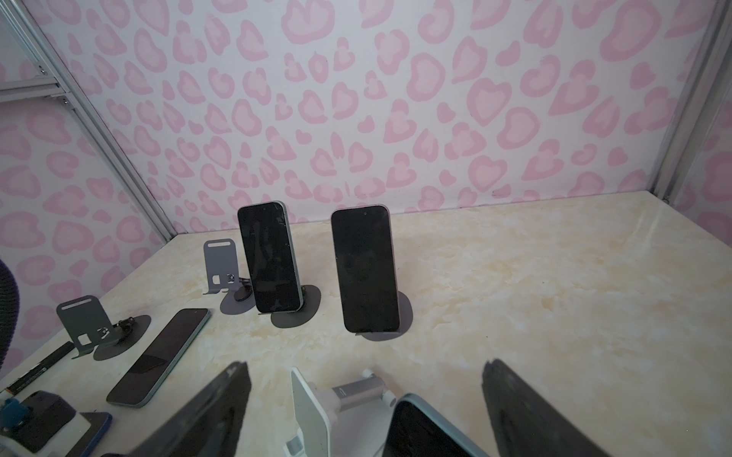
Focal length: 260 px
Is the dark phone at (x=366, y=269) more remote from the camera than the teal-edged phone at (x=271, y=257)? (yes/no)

no

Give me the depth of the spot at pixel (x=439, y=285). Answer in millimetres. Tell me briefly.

It's about 393 millimetres away.

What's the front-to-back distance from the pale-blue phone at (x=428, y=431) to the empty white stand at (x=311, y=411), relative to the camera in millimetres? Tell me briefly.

Around 69 millimetres, I think.

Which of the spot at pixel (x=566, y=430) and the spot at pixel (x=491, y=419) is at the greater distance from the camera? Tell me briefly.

The spot at pixel (x=491, y=419) lies farther out.

